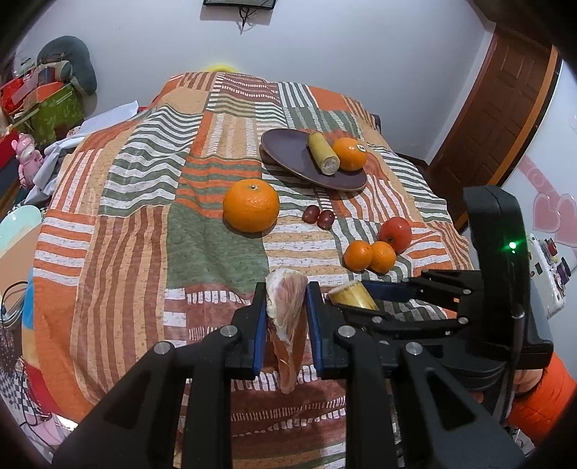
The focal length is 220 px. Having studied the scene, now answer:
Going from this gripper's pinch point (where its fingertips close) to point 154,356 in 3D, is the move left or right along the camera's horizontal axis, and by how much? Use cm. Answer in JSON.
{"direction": "left", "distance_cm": 4.7}

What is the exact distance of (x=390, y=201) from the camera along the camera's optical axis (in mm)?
366

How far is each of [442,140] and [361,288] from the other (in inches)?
92.96

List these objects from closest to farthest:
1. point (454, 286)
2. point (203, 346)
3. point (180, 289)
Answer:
point (203, 346) < point (454, 286) < point (180, 289)

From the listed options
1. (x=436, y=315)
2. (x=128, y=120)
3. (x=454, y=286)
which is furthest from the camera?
(x=128, y=120)

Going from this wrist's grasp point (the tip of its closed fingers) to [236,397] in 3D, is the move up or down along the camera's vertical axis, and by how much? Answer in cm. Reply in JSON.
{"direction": "down", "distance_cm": 9.1}

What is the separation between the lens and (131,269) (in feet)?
0.568

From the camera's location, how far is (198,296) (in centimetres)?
16.7

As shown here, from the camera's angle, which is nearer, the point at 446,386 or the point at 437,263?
the point at 446,386

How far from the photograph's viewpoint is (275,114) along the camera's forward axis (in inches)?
18.72

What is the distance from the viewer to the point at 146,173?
0.807 ft

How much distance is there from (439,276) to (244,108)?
51.5cm

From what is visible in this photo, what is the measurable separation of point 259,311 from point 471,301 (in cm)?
14.3

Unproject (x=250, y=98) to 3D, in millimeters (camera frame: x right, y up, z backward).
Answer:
(-104, 356, -506)

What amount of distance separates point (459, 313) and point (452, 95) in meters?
2.342

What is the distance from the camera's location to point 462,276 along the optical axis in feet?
0.487

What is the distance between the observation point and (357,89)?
131.9 centimetres

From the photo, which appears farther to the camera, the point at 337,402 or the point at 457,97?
the point at 457,97

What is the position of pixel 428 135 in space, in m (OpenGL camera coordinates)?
(1.396, 0.973, -1.755)

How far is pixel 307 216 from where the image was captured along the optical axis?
26.7 centimetres

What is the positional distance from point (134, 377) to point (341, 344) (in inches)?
2.89

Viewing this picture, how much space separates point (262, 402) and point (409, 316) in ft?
0.549

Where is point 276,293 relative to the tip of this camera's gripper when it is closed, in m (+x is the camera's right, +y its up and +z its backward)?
(-0.006, 0.007, 0.031)

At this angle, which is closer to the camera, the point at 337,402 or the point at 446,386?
the point at 446,386

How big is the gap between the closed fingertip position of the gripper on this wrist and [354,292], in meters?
0.068

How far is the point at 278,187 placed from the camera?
0.303 m

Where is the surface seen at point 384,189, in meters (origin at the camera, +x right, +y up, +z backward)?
(0.180, 0.081, -0.387)
